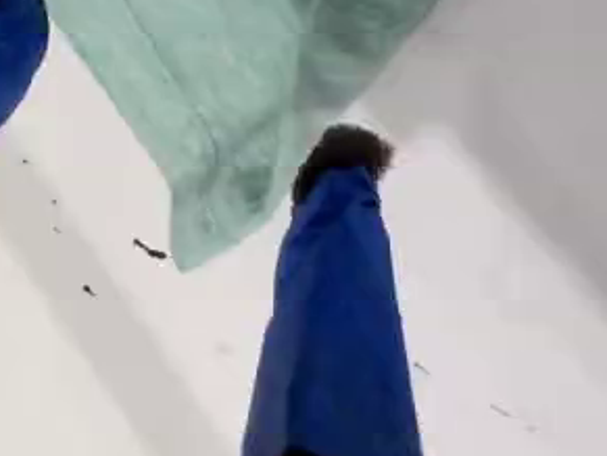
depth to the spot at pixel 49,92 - 11 inches
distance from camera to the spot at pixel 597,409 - 9 inches
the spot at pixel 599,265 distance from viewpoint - 8 inches
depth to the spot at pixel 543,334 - 9 inches
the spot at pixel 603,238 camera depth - 8 inches
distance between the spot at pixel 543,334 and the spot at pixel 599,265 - 1 inch
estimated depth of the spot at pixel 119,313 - 11 inches
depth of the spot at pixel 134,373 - 12 inches
